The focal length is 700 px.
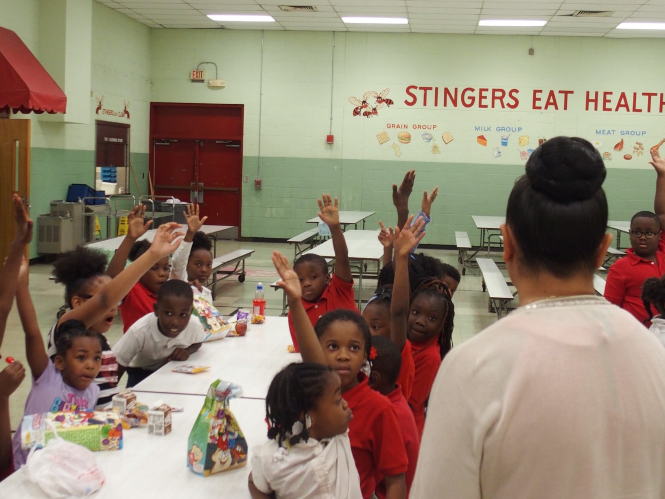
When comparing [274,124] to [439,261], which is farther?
[274,124]

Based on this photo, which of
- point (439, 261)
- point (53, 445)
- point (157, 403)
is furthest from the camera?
point (439, 261)

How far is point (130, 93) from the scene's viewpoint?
11631 millimetres

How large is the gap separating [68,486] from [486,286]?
5.95m

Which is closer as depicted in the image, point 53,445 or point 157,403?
point 53,445

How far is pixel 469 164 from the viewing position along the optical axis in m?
11.9

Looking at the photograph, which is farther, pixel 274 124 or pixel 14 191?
pixel 274 124

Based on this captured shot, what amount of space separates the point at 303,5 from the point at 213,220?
4177mm

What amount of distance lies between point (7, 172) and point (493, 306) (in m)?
5.52

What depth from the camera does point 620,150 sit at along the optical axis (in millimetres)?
11613

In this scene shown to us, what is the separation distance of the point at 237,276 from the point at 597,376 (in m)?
8.31

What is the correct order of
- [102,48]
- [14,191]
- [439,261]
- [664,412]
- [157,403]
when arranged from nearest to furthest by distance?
1. [664,412]
2. [157,403]
3. [439,261]
4. [14,191]
5. [102,48]

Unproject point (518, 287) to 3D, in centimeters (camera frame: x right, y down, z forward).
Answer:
(26, 5, 99)

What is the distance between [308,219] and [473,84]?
11.9ft

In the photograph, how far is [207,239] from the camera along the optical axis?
4.64 metres

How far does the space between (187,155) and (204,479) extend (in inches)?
438

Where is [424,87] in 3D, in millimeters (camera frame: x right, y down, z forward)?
(1551, -2738, 11874)

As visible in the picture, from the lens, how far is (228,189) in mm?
12506

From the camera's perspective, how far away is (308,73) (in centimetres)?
1205

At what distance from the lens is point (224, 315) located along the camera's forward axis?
21.7ft

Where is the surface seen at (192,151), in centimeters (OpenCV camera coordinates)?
(-249, -174, 1256)

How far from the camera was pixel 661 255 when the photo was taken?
3.97 m

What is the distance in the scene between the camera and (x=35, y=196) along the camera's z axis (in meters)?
8.98
